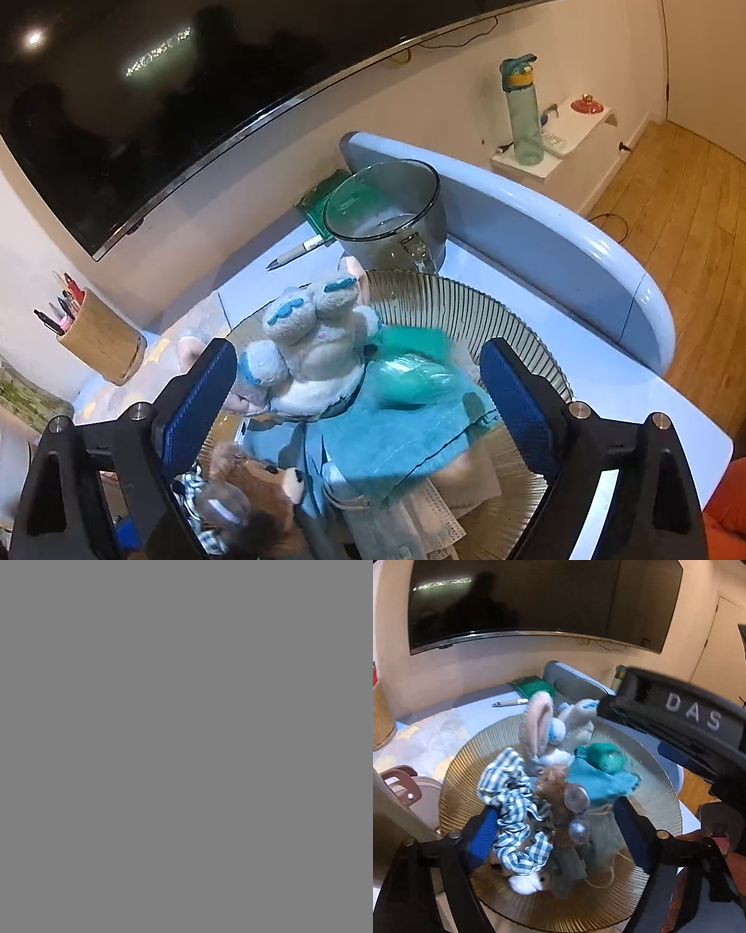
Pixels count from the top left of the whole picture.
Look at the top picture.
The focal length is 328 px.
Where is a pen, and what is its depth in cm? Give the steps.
Pixel: (300, 253)
Endpoints: (267, 265), (324, 239)
Apparent size = √((324 - 267)² + (265 - 239)²) = 63 px
Real size ≈ 8.1 cm
Depth = focal length × real size / apparent size = 328 × 8.1 / 63 = 42.2 cm
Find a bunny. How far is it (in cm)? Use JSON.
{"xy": [310, 353], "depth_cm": 16.9}
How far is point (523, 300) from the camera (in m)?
0.25
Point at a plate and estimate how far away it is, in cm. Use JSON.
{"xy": [501, 316], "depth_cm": 17.3}
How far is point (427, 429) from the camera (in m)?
0.14
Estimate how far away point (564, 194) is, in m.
0.91
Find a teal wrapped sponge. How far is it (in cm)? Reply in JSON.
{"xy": [411, 375], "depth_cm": 16.5}
